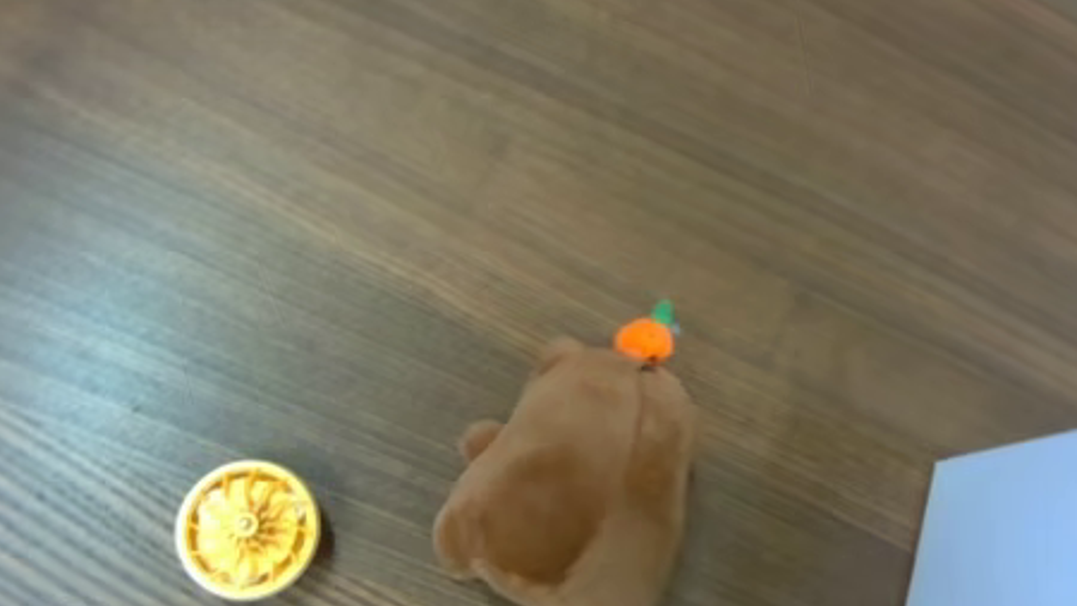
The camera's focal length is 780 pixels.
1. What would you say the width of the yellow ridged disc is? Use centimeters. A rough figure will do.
5 centimeters
